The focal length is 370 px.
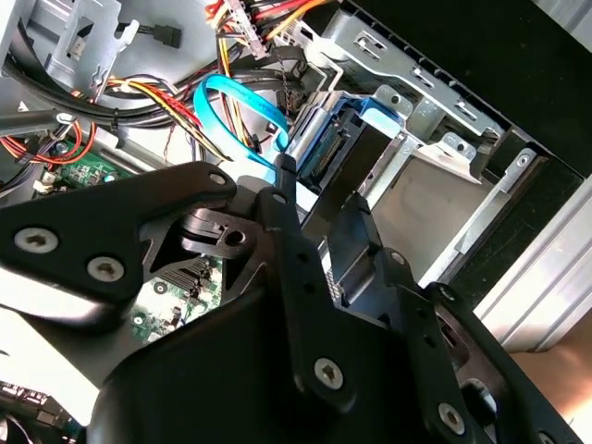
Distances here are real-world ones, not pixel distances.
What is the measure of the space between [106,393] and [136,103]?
25.9 cm

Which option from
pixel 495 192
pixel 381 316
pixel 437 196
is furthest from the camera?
pixel 437 196

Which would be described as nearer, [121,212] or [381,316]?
[121,212]

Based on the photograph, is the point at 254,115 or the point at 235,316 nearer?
the point at 235,316

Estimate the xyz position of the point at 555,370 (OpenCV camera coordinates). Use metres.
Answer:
(0.261, 0.150, 0.362)

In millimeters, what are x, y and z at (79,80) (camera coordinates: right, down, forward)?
(-135, -87, 227)

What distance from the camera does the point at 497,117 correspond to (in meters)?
0.14

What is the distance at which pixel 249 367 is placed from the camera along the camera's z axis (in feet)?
0.22

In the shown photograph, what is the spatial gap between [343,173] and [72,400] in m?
0.13

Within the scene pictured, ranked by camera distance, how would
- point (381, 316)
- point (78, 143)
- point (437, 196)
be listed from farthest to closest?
point (78, 143) > point (437, 196) > point (381, 316)

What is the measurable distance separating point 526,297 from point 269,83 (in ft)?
1.10

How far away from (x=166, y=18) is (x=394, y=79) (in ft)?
0.68

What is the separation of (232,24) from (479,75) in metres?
0.09

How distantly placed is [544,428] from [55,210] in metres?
0.11

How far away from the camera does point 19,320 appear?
61mm

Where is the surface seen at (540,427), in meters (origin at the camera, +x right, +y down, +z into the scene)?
(0.054, 0.046, 0.080)

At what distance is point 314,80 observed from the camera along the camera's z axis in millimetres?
245

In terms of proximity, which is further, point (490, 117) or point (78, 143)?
point (78, 143)

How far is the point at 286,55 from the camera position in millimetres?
224

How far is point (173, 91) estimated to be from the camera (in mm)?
262

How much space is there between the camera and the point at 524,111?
0.450 feet

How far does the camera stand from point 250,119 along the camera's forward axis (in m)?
0.29

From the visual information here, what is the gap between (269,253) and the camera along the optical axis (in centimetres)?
9.0
